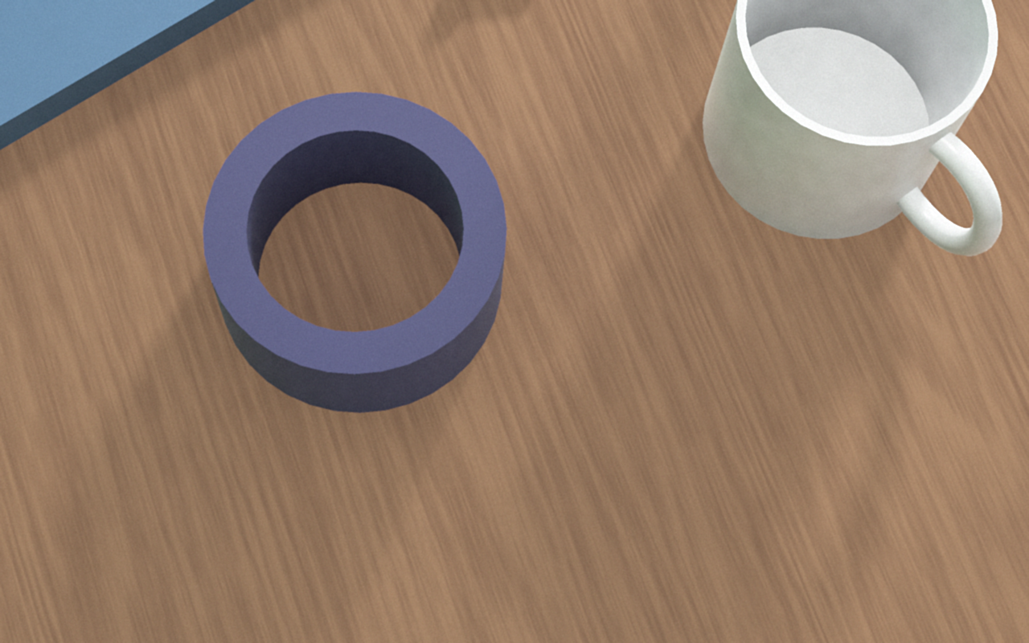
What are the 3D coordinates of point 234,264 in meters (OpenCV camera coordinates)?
(-0.097, -0.020, 0.657)

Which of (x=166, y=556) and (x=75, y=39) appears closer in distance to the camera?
(x=166, y=556)

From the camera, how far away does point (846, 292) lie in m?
0.714

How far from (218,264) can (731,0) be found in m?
0.238

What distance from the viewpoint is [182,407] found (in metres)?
0.689

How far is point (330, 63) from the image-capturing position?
0.736 meters

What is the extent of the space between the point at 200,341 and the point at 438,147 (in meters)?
0.115

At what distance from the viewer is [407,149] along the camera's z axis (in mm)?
680

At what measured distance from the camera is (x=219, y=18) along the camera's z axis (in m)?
0.738

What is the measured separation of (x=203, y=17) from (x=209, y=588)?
0.725 feet

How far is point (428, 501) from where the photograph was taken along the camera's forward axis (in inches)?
26.82

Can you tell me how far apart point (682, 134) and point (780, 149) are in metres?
0.074

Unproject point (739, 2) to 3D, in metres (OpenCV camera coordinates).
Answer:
(0.078, -0.110, 0.654)

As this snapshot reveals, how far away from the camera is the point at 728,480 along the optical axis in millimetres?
688

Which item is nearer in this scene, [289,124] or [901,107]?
[289,124]

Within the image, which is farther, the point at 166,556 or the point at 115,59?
the point at 115,59

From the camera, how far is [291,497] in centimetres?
68.0

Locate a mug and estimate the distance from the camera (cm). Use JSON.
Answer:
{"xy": [857, 93], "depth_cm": 73.6}
